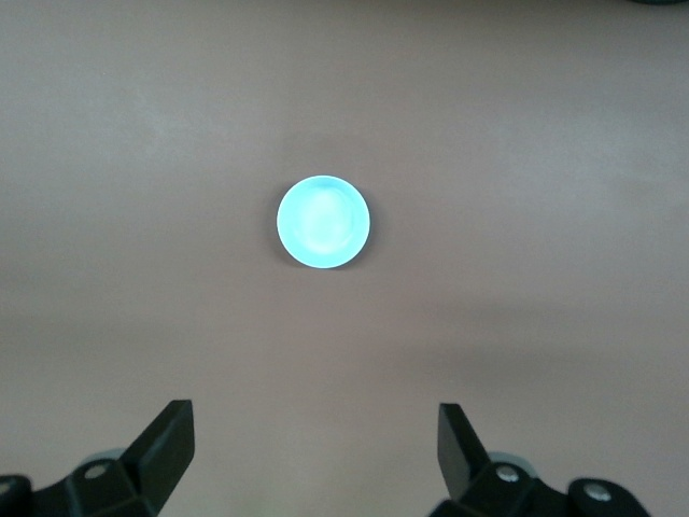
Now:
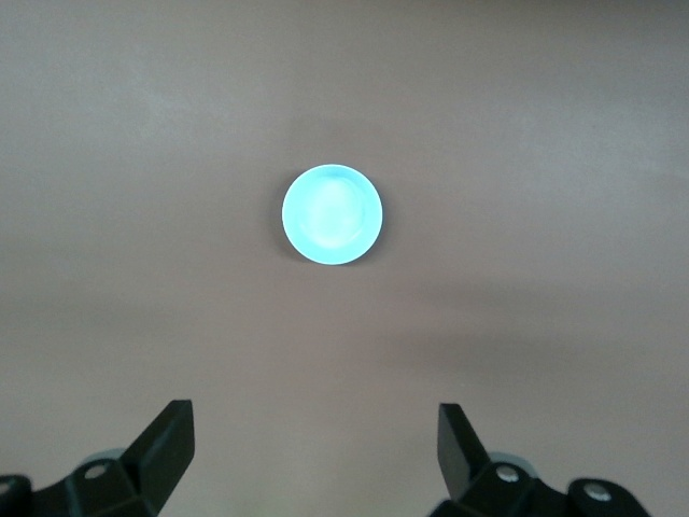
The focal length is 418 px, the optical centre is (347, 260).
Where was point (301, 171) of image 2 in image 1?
[294, 183]
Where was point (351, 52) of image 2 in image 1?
[338, 73]
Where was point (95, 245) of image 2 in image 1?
[103, 254]
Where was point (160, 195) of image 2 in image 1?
[164, 207]
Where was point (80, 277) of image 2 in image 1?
[89, 285]
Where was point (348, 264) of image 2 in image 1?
[339, 268]
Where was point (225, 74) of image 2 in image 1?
[223, 96]
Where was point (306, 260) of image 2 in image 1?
[300, 264]
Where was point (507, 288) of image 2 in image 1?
[490, 288]
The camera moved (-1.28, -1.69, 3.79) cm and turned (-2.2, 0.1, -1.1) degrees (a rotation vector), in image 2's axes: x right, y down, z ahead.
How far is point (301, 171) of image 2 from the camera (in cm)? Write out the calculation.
Same point in image 1: (294, 183)
Lens distortion: small
Without the rotation = (294, 183) rotated by (2.2, -0.1, 1.1) degrees = (294, 165)
Disparity in x = 294 - 301 = -7 px, too small to triangulate
Estimated depth ≈ 52.8 cm
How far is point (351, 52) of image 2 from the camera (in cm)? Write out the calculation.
Same point in image 1: (338, 73)
Lens distortion: small
Without the rotation = (338, 73) rotated by (2.2, -0.1, 1.1) degrees = (341, 53)
Disparity in x = 341 - 351 = -10 px
Pixels from centre = 341 - 347 = -6 px
Depth = (focal length * move right - pixels from centre * move ahead) / disparity = (418 * (-1.28) - (-6) * 3.79) / (-10) = (-535.04 - (-22.74)) / (-10) = -512.3 / (-10) = 51.2 cm
